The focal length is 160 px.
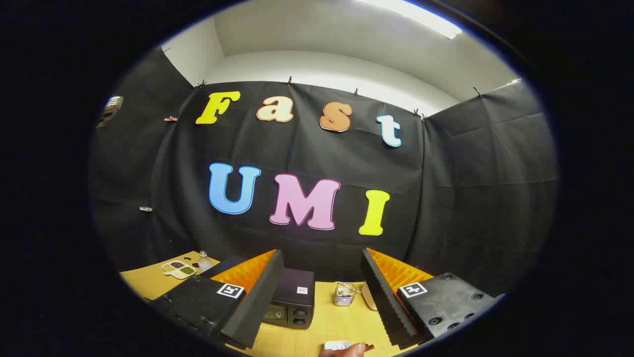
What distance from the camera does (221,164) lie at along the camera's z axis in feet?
2.695

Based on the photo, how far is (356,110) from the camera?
3.222 ft

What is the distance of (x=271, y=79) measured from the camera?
0.989 metres

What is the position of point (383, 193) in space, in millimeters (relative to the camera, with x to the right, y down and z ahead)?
(373, 56, 929)

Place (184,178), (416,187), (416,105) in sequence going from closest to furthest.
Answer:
(184,178), (416,187), (416,105)

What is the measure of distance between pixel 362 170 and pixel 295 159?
15.35 inches

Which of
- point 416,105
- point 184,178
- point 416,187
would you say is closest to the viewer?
point 184,178

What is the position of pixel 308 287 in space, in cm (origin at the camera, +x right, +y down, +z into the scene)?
(-3.8, 35.0, 39.2)

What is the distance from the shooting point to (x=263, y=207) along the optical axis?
83.2cm

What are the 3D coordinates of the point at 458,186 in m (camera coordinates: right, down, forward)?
(0.873, 0.012, 0.759)

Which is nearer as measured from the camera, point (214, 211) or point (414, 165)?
point (214, 211)

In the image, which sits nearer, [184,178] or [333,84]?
[184,178]

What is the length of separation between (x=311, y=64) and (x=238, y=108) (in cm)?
84.6

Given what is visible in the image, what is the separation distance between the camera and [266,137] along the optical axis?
878 mm

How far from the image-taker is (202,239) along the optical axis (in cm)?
73.9

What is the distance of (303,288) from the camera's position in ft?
1.252

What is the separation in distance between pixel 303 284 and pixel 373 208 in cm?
64.0

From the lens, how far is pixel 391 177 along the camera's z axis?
3.124 ft

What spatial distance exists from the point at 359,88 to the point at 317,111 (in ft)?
1.694

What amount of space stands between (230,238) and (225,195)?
29.0 centimetres

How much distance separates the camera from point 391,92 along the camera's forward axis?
1121 millimetres

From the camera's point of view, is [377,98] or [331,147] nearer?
[331,147]

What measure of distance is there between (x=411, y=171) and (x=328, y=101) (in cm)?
78.1
